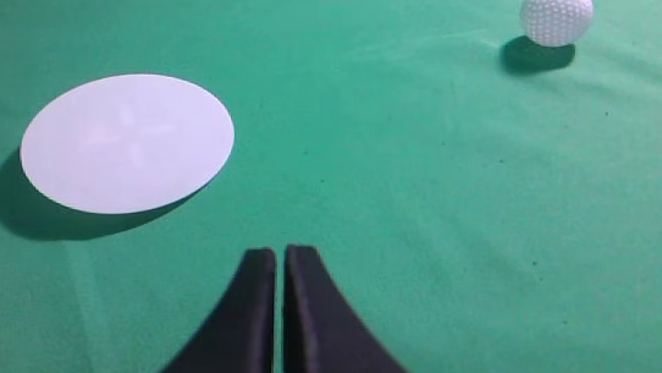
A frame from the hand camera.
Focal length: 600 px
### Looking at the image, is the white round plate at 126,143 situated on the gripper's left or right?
left

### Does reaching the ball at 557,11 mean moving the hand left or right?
Hmm, right.

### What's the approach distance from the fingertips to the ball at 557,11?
Estimated 10.2 inches.

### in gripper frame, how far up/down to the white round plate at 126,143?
Shift 2.2 inches down.

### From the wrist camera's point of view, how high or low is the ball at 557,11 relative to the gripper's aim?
0.5 inches up in the wrist view.

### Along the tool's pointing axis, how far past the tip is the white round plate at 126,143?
The white round plate at 126,143: 8.7 inches.

